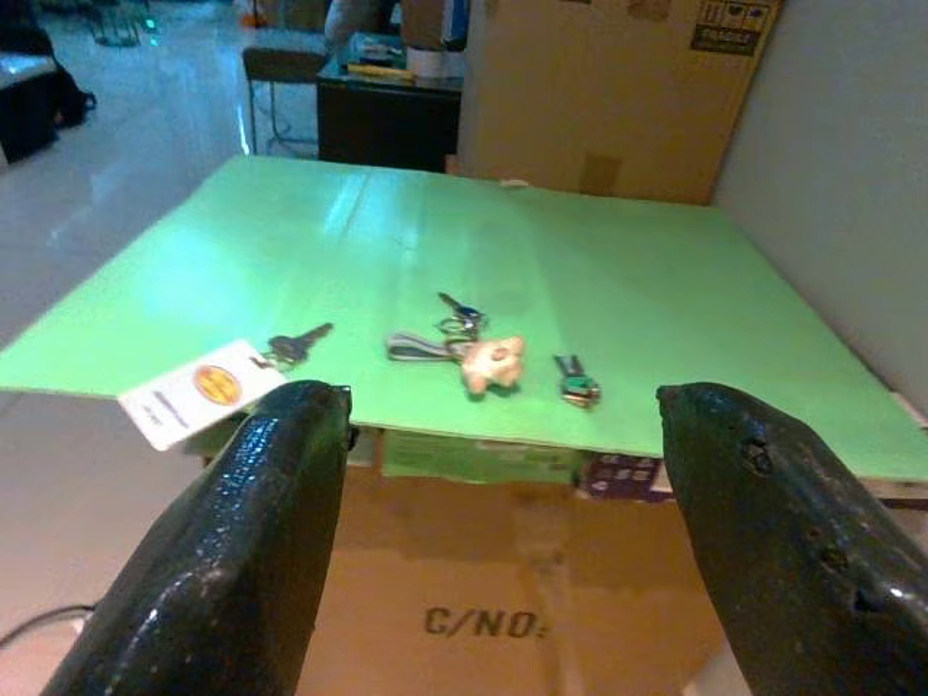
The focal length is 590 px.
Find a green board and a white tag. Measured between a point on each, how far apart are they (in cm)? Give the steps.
Green board: at (239, 271), depth: about 48.3 cm
White tag: at (192, 398), depth: about 34.5 cm
Difference across the image: about 9.5 cm
Depth difference = 48.3 - 34.5 = 13.8 cm
Total distance = sqrt(difference across the image^2 + depth difference^2) = sqrt(9.5^2 + 13.8^2) = 16.8 cm
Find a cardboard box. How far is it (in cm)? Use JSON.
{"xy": [519, 587], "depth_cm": 54.2}
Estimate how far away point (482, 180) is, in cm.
74.2
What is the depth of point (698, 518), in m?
0.090
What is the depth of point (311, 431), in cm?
7.8
